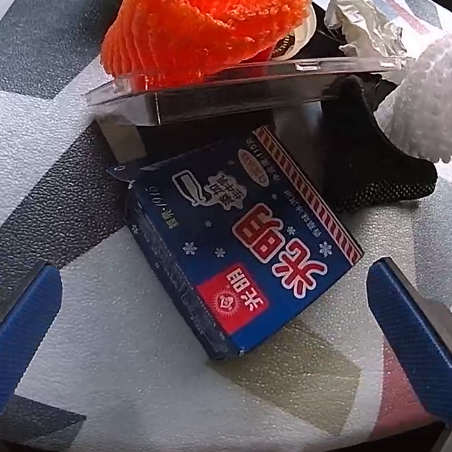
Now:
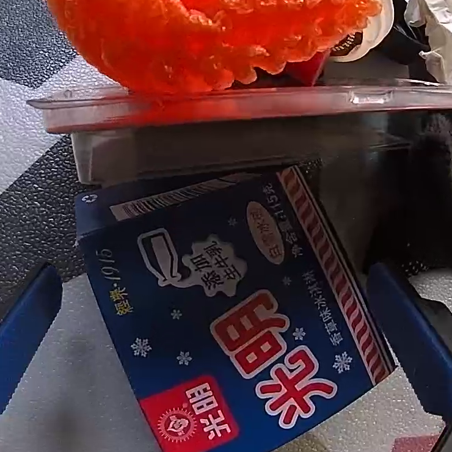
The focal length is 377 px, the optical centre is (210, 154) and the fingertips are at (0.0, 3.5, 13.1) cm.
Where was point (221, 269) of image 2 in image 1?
[230, 192]
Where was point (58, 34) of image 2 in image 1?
[61, 57]
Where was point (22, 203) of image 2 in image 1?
[59, 184]
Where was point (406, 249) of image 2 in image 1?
[350, 171]
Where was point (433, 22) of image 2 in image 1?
[347, 23]
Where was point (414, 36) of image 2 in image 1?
[333, 35]
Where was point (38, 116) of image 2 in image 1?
[58, 118]
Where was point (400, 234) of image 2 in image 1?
[342, 157]
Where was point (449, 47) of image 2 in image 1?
[362, 39]
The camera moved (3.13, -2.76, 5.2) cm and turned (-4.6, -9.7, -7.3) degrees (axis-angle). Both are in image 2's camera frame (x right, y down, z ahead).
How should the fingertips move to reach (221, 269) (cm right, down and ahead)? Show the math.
Match in image 1: (230, 192)
Lens distortion: small
Without the rotation = (230, 192) rotated by (4.6, 9.7, 7.3) degrees = (292, 169)
Parallax in y = 169 - 269 = -100 px
Pixels from centre = 169 - 154 = 15 px
Depth = (focal length * move down - pixels from centre * move ahead) / parallax = (377 * (-2.76) - 15 * 5.2) / (-100) = (-1040.52 - 78) / (-100) = -1118.52 / (-100) = 11.2 cm
Right of the camera = (x - centre x) * depth / focal length = (221 - 210) * 11.2 / 377 = 0.3 cm
Down from the camera = (y - centre y) * depth / focal length = (269 - 154) * 11.2 / 377 = 3.4 cm
From the fingertips = (right, down, depth) - fingertips = (0.3, 3.4, 11.2) - (0.0, 3.5, 13.1) = (0.3, -0.1, -1.9) cm
Would the fingertips close on that exact spot? yes
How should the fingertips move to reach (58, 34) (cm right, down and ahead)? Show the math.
Match in image 1: (61, 57)
Lens distortion: large, but it has little effect on this depth
Without the rotation = (61, 57) rotated by (4.6, 9.7, 7.3) degrees = (143, 16)
Parallax in x = 143 - 58 = 85 px
Pixels from centre = 143 - 210 = -67 px
Depth = (focal length * move right - pixels from centre * move ahead) / parallax = (377 * 3.13 - (-67) * 5.2) / 85 = (1180.01 - (-348.4)) / 85 = 1528.41 / 85 = 18.0 cm
Right of the camera ≈ -8.0 cm
Down from the camera ≈ -6.3 cm
From the fingertips = (right, down, depth) - fingertips = (-8.0, -6.3, 18.0) - (0.0, 3.5, 13.1) = (-8.0, -9.8, 4.9) cm
Would the fingertips close on that exact spot? no
